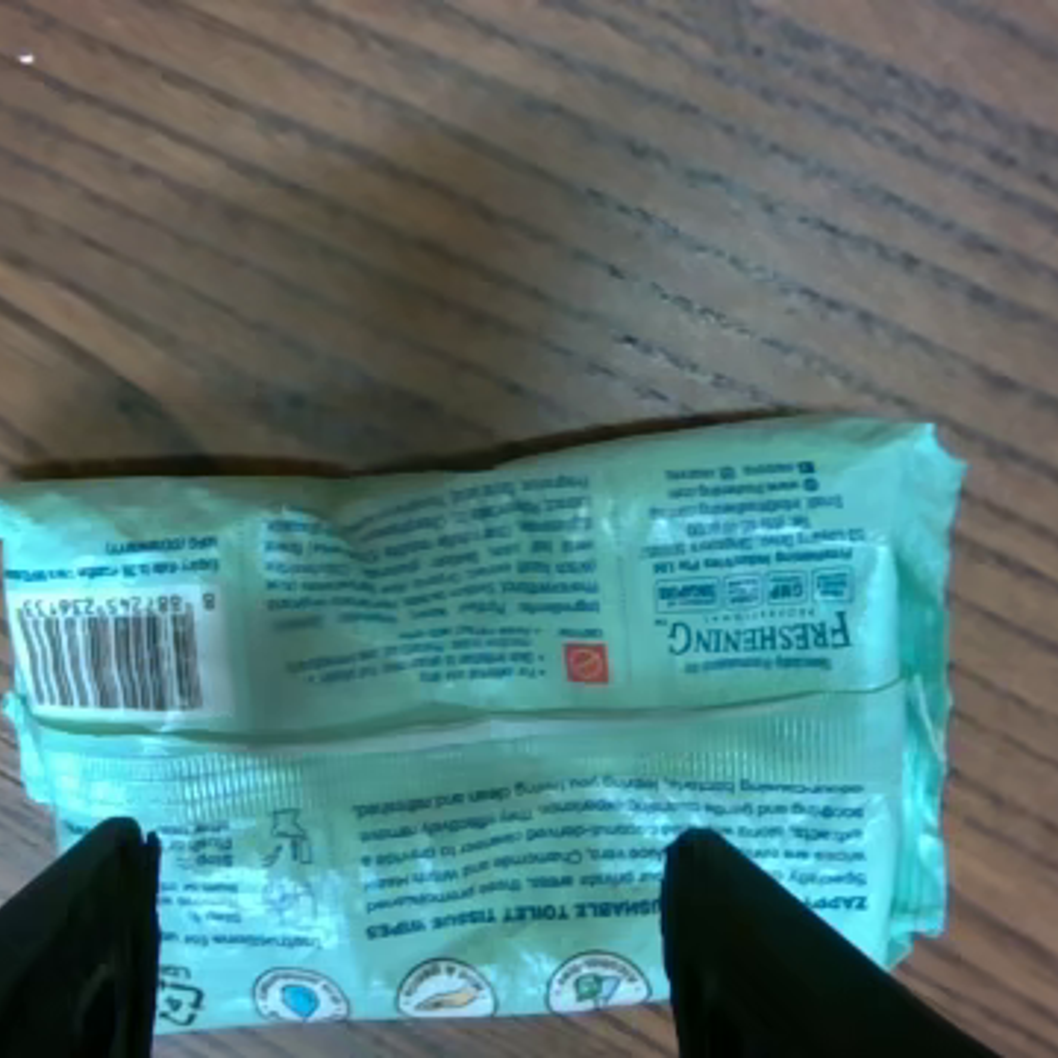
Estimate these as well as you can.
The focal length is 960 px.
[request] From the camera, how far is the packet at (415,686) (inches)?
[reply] In camera coordinates, the packet at (415,686) has a depth of 4.5in.
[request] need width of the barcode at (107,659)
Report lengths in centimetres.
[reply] The real width of the barcode at (107,659) is roughly 1.2cm.
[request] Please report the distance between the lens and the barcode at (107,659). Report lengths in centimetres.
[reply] The depth of the barcode at (107,659) is 11.6cm.
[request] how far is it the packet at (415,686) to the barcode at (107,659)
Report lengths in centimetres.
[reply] The estimated distance from the barcode at (107,659) to the packet at (415,686) is 3.8cm.
